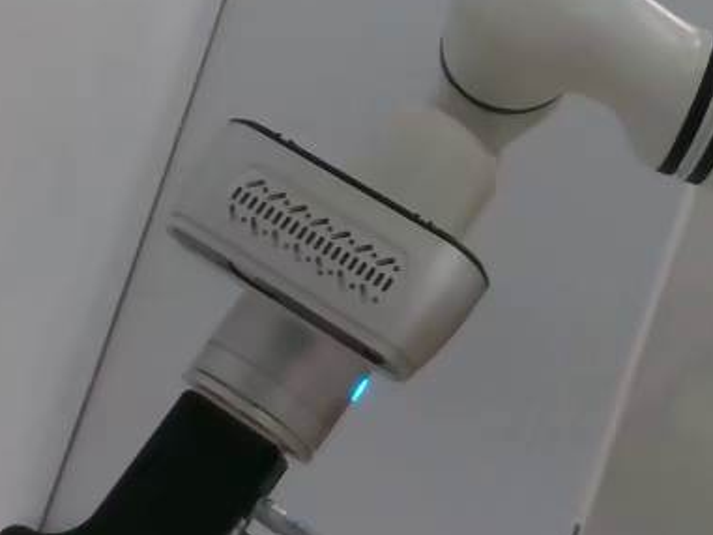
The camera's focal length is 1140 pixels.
Looking at this photo, is the spot at (712, 444) or the spot at (83, 318) farther from where the picture was taken?

spot at (712, 444)

Checking: how far is the spot at (83, 481) from my camera right now in centimeters? Round it.

91

What's the depth to the spot at (32, 298) in centimeters? Round it.

79

Quick check: how far is the spot at (32, 298) from the spot at (435, 470) in centimeters? Round it.

32

What's the distance from my viewpoint to the spot at (435, 470) in centimeters? Round it.

85

If I'm looking through this camera, how far away is the spot at (528, 375) in centimeters? Round it.

84

What is the Euclidean distance between the spot at (712, 444) and the spot at (528, 375) in centimeters? Round it.

106

